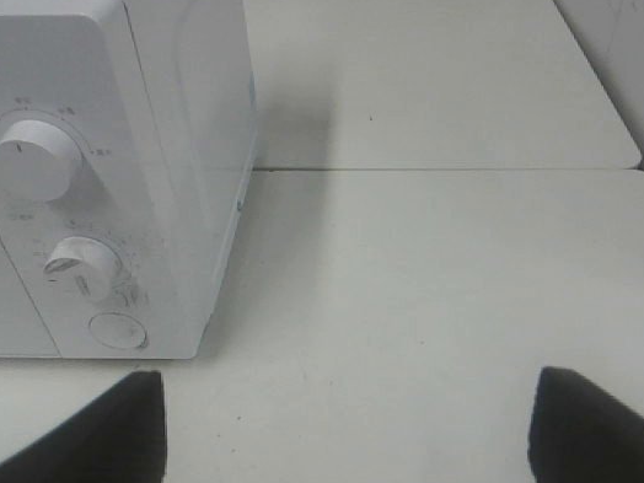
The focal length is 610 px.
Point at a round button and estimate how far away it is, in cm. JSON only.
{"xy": [114, 329], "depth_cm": 39.8}
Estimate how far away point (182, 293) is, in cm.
38.4
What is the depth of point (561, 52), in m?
0.811
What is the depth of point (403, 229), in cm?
54.6
